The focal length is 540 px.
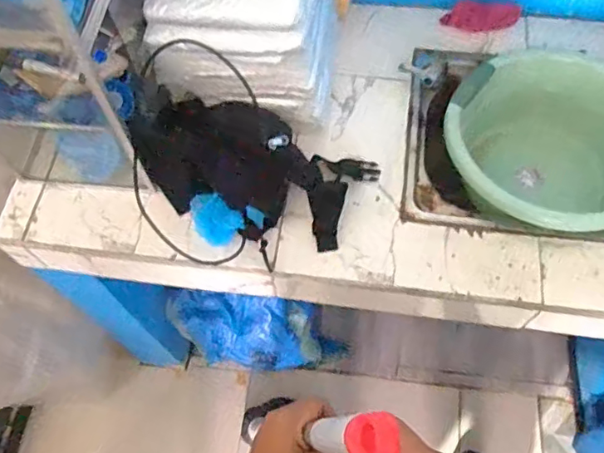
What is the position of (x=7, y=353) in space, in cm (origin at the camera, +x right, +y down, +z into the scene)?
(-62.0, 26.8, 114.0)

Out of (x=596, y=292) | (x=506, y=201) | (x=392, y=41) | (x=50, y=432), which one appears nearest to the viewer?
(x=596, y=292)

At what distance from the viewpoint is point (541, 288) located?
79.7 centimetres

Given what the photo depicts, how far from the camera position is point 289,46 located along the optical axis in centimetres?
76.4

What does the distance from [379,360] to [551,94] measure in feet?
2.93

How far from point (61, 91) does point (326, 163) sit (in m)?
0.40

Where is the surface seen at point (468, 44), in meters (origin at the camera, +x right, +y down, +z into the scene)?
(0.304, -0.332, 0.986)

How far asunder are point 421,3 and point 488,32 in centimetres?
14.6

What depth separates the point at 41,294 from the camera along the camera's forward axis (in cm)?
111.4

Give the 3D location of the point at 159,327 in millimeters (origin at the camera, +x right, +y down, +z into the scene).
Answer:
(-342, 241, 1295)

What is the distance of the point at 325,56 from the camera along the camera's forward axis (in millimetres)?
889

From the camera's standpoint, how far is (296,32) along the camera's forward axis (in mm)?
750

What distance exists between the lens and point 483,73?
36.15 inches

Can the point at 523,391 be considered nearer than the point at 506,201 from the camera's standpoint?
No

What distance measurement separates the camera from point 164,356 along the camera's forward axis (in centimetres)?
138.9

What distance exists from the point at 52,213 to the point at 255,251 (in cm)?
34.3

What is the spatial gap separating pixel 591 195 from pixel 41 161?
3.122 feet

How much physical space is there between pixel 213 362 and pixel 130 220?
0.62m

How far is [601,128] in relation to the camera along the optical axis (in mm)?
918

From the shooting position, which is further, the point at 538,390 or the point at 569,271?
the point at 538,390

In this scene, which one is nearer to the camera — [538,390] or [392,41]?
[392,41]

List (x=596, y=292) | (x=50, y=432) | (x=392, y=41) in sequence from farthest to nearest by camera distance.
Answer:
1. (x=50, y=432)
2. (x=392, y=41)
3. (x=596, y=292)

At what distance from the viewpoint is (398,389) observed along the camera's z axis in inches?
60.85
